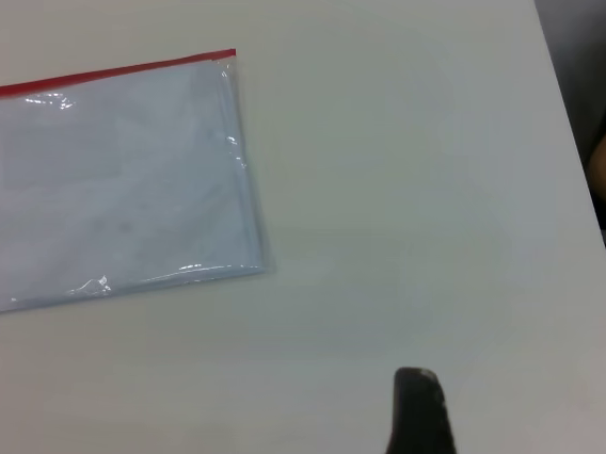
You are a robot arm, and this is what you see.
camera depth of the bag at pixel (115, 187): 56cm
